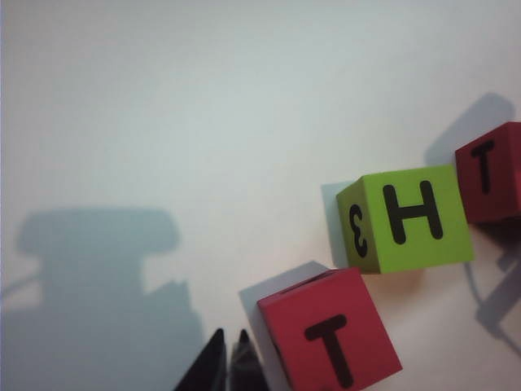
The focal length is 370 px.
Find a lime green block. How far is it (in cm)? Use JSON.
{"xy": [404, 223], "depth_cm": 18.5}
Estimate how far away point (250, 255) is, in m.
0.225
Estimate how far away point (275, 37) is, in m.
0.259
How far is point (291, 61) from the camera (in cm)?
25.6
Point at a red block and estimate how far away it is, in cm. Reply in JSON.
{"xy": [334, 345], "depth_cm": 17.0}
